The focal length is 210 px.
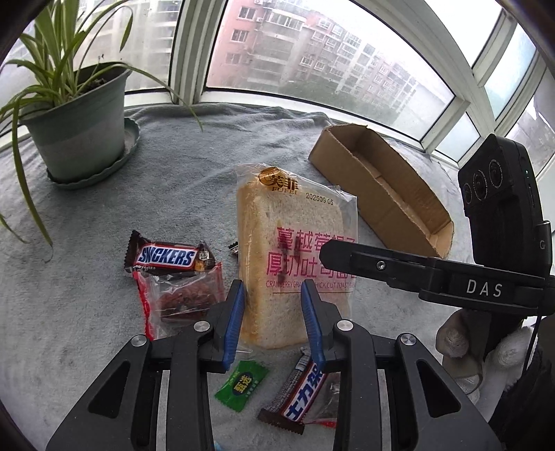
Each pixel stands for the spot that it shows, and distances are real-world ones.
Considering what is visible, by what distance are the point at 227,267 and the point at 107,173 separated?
0.580ft

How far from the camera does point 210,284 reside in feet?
0.482

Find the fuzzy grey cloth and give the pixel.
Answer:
(87, 330)

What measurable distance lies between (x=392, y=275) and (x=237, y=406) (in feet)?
0.476

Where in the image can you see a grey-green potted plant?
(76, 132)

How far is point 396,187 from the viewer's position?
360 mm

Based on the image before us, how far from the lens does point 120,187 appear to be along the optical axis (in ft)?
0.620

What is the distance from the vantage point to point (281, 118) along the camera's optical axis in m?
0.374

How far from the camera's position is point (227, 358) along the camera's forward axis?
64mm

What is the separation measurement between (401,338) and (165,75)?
444mm

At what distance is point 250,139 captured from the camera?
30.1 centimetres

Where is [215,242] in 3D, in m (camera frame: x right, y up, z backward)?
(-0.054, -0.012, -0.196)

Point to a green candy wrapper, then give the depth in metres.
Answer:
(242, 384), 0.131 metres

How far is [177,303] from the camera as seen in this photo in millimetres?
128

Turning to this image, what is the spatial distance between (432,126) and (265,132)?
0.736 meters

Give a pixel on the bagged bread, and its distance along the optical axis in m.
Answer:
(295, 257), 0.117 m

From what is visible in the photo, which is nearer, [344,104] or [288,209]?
[288,209]

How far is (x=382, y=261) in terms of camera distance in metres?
0.097

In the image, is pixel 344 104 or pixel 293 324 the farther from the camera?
pixel 344 104

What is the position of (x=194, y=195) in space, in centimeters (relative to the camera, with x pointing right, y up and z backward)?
(-8.4, 3.7, -21.4)
